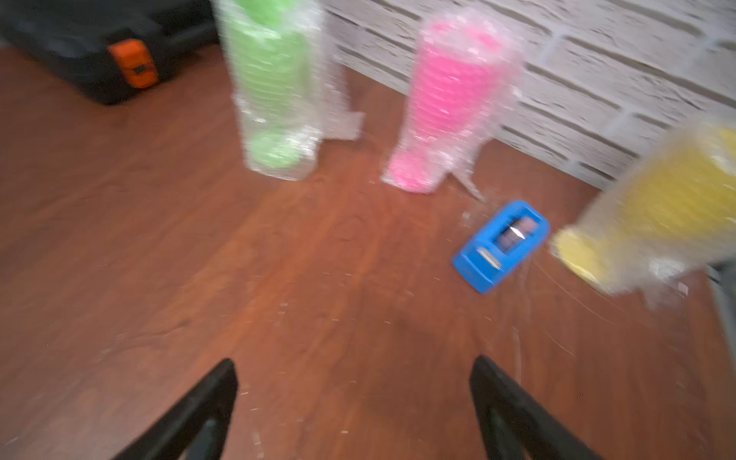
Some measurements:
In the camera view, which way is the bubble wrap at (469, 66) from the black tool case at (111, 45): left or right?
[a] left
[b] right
b
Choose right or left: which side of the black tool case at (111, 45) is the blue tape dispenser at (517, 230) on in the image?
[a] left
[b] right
b
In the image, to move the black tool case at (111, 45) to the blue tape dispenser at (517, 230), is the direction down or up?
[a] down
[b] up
a
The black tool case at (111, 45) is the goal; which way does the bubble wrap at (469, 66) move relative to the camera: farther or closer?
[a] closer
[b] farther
b
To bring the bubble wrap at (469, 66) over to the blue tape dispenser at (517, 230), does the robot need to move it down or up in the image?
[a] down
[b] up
a
